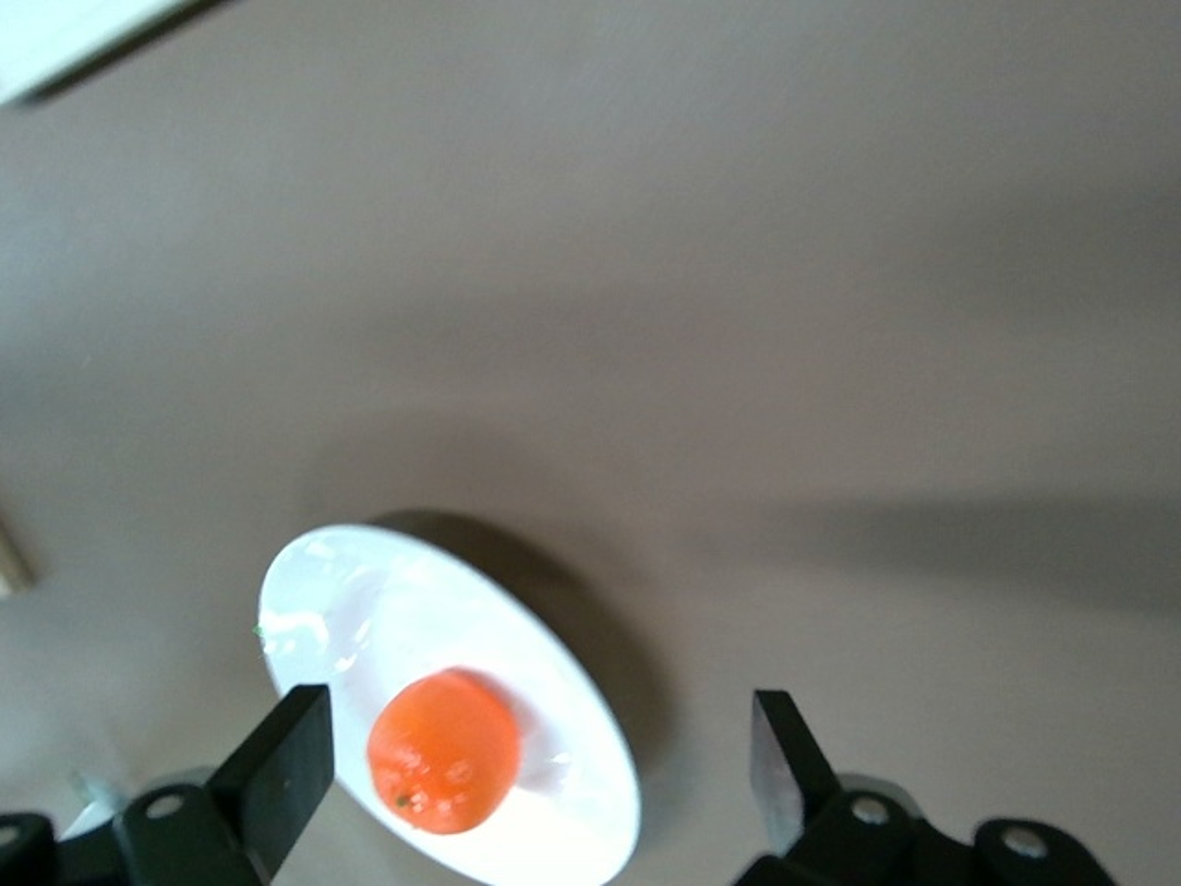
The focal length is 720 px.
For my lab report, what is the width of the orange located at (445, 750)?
7.4 centimeters.
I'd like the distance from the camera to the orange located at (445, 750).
33.1 centimeters.
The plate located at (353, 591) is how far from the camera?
35.8 centimeters.
